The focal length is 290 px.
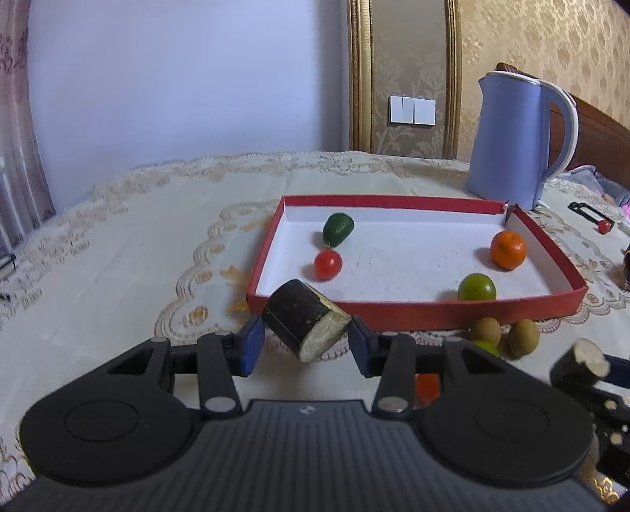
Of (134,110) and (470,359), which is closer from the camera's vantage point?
(470,359)

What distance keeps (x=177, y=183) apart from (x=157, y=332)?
409 millimetres

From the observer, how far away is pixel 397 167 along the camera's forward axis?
1.917ft

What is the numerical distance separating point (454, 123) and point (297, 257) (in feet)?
3.022

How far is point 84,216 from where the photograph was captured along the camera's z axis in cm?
43.9

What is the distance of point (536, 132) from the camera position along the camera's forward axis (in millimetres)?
348

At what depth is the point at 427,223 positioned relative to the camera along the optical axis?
14.11 inches

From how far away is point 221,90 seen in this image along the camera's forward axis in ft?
2.764

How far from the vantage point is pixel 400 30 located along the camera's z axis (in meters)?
0.726

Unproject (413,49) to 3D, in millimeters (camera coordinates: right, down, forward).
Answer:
(351, -660, 759)

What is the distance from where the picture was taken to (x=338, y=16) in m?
0.753

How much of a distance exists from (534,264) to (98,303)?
0.488 metres

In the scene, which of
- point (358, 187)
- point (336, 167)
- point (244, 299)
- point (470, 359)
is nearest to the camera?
point (470, 359)

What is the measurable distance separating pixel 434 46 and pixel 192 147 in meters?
0.909

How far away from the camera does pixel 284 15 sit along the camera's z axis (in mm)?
738

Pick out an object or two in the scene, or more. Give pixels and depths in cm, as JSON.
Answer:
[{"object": "red tomato", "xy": [327, 264], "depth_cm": 26.0}, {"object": "green fruit", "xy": [477, 287], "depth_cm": 20.9}, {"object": "red tray", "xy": [414, 312], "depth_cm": 19.9}, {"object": "orange", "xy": [508, 249], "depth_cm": 26.0}, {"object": "green avocado", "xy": [337, 228], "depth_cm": 30.5}, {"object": "dark cut chunk", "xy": [305, 324], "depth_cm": 13.2}]

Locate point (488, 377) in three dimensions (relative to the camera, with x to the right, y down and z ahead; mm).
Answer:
(51, 36, 65)

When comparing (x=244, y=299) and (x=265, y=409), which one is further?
(x=244, y=299)
